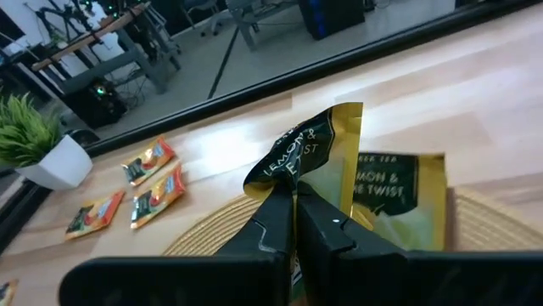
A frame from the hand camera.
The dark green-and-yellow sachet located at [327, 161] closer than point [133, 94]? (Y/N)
Y
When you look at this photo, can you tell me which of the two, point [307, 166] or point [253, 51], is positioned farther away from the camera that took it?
point [253, 51]
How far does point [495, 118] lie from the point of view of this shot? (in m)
0.23
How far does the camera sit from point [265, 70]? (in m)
2.49
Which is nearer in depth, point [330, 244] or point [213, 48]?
point [330, 244]
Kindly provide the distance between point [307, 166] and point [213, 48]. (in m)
3.78
